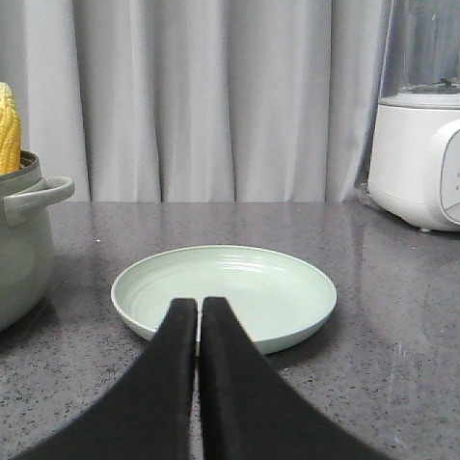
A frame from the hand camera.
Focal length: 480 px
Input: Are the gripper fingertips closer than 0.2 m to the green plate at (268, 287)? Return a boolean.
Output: false
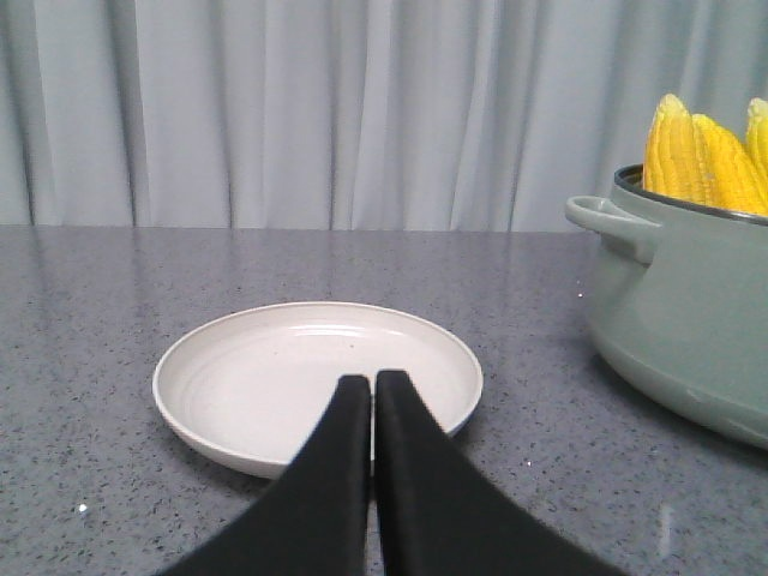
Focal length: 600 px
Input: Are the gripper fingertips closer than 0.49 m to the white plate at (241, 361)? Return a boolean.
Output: true
